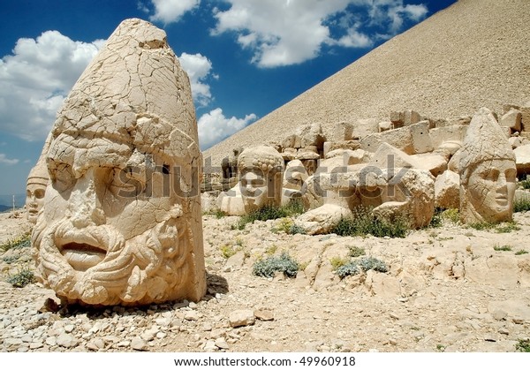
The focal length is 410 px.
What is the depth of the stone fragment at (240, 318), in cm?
338.3
